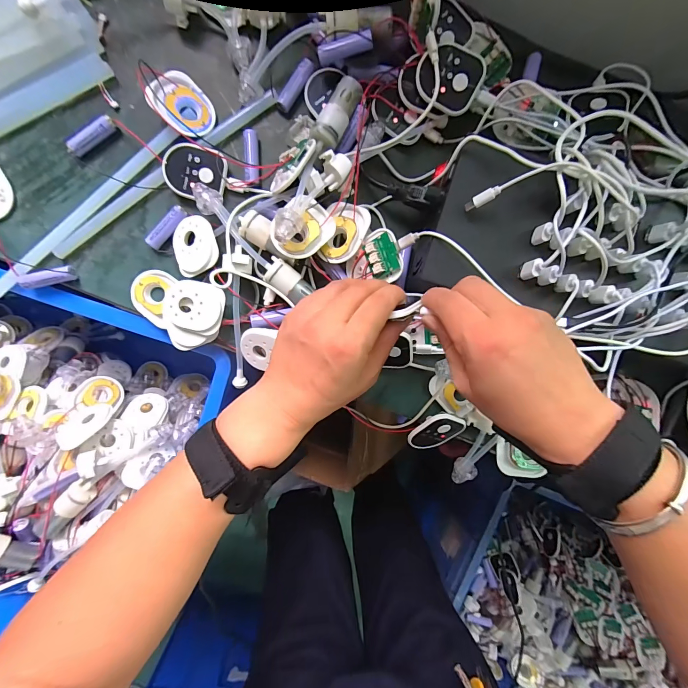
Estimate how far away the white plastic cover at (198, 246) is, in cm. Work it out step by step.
Edges: (186, 217), (204, 272)
True span ≈ 5.8 cm
Apparent span = √((204 - 186)² + (272 - 217)²) = 58 px
Focal length ≈ 340 px
Distance = focal length · true span / apparent span = 340 · 5.8 / 58 = 34.0 cm
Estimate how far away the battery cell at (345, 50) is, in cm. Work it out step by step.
Edges: (318, 59), (372, 39)
True span ≈ 5.2 cm
Apparent span = √((372 - 318)² + (59 - 39)²) = 58 px
Distance = focal length · true span / apparent span = 340 · 5.2 / 58 = 30.5 cm
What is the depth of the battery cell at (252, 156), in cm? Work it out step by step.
Edges: (250, 128), (252, 184)
True span ≈ 5.5 cm
Apparent span = √((252 - 250)² + (184 - 128)²) = 56 px
Distance = focal length · true span / apparent span = 340 · 5.5 / 56 = 33.4 cm
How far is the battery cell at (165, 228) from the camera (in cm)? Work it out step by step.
Edges: (182, 207), (150, 247)
True span ≈ 5.1 cm
Apparent span = √((182 - 150)² + (247 - 207)²) = 51 px
Distance = focal length · true span / apparent span = 340 · 5.1 / 51 = 34.0 cm
